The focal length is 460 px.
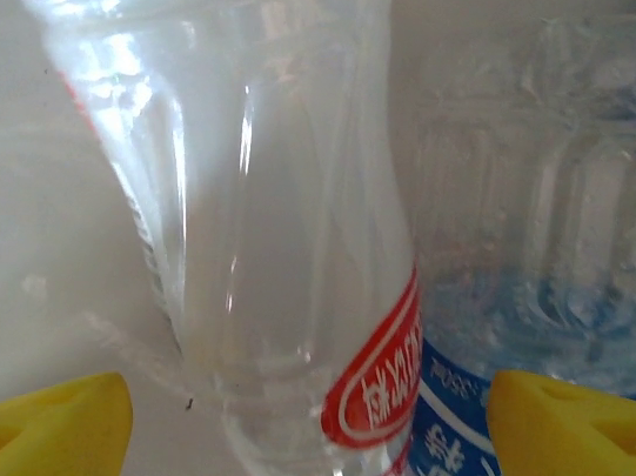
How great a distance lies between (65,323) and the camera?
0.119m

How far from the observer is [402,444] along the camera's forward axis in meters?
0.108

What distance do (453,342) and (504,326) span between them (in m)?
0.013

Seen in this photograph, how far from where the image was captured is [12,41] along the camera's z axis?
3.75 inches

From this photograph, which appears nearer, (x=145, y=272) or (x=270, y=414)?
(x=270, y=414)

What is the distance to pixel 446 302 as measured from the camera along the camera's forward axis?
121 millimetres

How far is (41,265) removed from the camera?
0.112 metres

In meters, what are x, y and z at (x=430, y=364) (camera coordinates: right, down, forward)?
(0.029, 0.032, 0.119)

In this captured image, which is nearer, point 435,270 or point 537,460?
point 537,460

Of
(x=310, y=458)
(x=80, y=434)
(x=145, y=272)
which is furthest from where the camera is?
(x=145, y=272)

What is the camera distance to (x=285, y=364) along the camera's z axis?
0.286ft

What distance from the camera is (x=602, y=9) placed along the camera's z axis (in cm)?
13.9

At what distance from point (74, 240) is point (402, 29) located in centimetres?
10.0

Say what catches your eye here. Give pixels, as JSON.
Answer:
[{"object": "clear red-labelled bottle", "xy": [275, 236]}, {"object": "blue-labelled bottle", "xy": [558, 260]}]

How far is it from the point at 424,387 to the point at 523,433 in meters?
0.040

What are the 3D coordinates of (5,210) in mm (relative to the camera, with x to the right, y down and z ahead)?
(-74, -6, 105)

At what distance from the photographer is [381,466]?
10.5cm

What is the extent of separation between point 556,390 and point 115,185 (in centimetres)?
10.4
